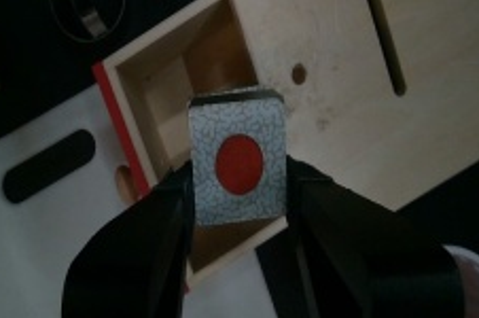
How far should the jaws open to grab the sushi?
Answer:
3.7 centimeters
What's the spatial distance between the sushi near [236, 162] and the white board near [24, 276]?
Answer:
24.3 centimeters
